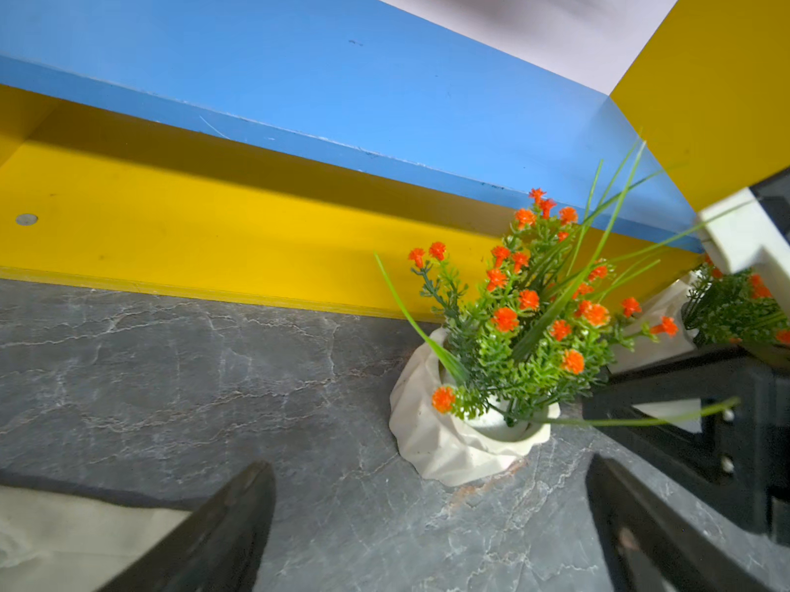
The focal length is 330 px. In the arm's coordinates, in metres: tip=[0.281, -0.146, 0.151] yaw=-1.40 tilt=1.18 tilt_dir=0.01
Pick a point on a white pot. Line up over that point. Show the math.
White pot: at (439, 450)
Going straight down, the gripper lands at: (339, 530)
Error right in the picture: about 0.041 m
Error up in the picture: about 0.032 m
Picture right, in the arm's axes = (cos(yaw), sin(yaw)) = (cos(-1.40), sin(-1.40)) = (0.170, -0.985)
Picture up, in the arm's axes = (-sin(yaw), cos(yaw)) = (0.985, 0.170)
Move = error right * picture right + error up * picture up = 0.041 * (0.170, -0.985) + 0.032 * (0.985, 0.170) = (0.038, -0.035) m
Goal = tip + move = (0.281, -0.146) + (0.038, -0.035) = (0.319, -0.181) m
Length of the move = sqrt(0.038^2 + (-0.035)^2) = 0.052 m
Lined up before moving (within 0.02 m)? 0.052 >= 0.02, so no
